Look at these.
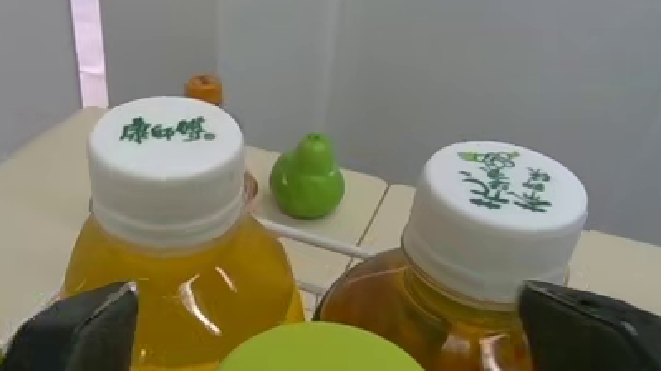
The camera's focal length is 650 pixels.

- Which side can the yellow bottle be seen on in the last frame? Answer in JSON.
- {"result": "left"}
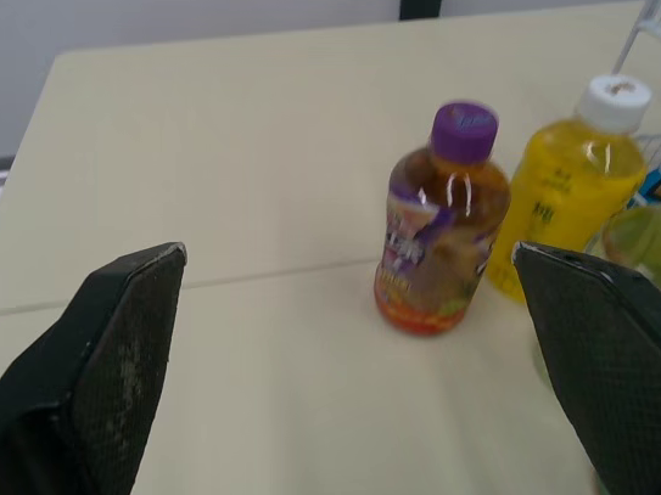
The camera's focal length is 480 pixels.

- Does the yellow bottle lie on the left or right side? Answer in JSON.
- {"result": "right"}
